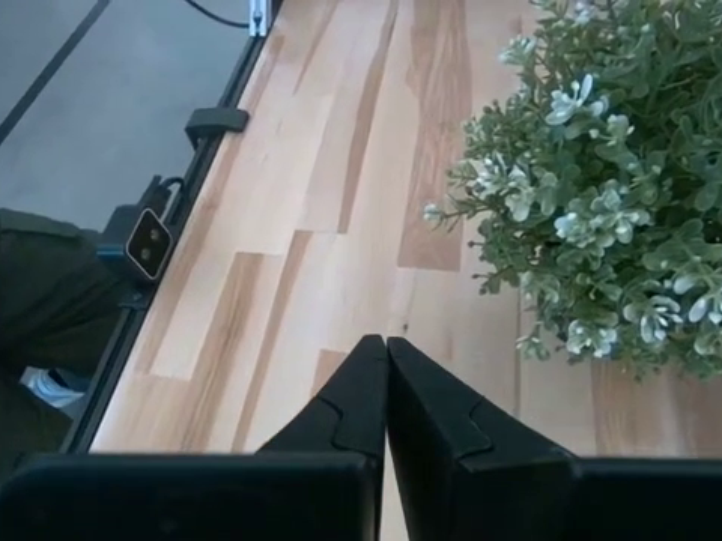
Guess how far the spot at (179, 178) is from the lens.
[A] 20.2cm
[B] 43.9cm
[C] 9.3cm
[B]

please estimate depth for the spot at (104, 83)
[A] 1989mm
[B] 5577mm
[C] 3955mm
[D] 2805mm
[A]

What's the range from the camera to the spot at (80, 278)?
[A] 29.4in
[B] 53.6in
[A]

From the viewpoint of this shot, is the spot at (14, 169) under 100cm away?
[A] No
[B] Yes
[A]

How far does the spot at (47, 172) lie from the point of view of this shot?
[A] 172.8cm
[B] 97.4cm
[A]

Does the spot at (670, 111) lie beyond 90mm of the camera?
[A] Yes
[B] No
[A]

